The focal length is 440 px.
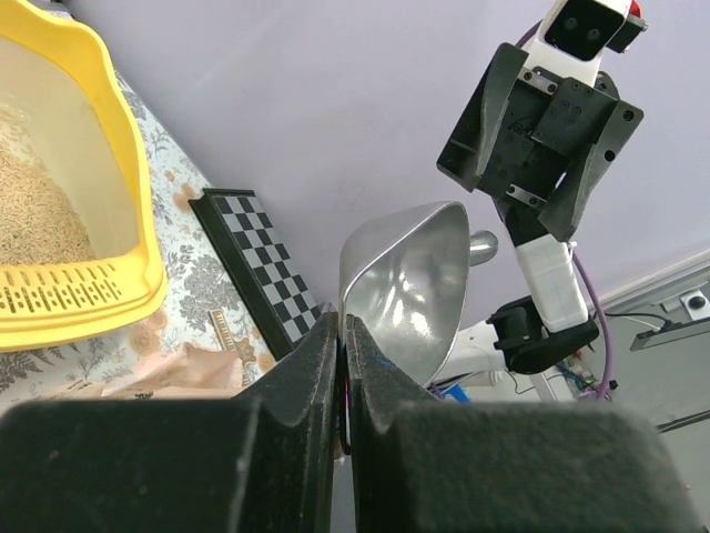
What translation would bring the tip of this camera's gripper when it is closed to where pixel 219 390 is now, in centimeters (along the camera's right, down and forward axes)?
(-10.5, 8.2, 21.3)

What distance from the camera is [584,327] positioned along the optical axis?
0.547 metres

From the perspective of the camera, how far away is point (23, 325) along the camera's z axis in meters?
0.341

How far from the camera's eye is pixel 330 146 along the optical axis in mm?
820

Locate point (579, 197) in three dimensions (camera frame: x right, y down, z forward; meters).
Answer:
(0.151, -0.048, 0.280)

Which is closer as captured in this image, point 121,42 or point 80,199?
point 80,199

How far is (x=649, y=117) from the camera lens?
2.299 ft

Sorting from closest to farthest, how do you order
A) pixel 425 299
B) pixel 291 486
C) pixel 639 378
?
pixel 291 486, pixel 425 299, pixel 639 378

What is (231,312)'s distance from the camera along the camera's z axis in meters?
0.700

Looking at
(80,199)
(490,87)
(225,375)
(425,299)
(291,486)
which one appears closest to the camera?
(291,486)

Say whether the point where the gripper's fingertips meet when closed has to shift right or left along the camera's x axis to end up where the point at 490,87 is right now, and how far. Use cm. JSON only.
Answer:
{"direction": "right", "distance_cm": 10.5}

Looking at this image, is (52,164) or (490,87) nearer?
(490,87)

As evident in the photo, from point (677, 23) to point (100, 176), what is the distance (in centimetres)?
83.8

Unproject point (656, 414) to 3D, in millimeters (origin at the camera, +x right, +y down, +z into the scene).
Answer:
(1898, 882, 2632)

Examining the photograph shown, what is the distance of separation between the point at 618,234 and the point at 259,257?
0.660 m

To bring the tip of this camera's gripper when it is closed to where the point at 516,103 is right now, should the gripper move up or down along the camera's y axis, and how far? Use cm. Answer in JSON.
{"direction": "up", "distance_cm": 14.7}

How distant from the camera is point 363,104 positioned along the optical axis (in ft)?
2.547

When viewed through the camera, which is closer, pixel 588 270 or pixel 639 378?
pixel 588 270

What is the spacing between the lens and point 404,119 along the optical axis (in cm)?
77.7

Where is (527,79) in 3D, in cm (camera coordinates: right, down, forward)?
(13.8, -14.5, 32.9)

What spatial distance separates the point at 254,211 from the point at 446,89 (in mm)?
414

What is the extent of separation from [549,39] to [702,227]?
66.2cm

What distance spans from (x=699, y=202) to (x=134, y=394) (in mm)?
910

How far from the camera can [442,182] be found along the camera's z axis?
823 millimetres

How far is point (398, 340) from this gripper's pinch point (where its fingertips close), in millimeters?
64

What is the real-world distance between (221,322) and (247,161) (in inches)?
13.81

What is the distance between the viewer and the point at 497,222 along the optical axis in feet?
2.751
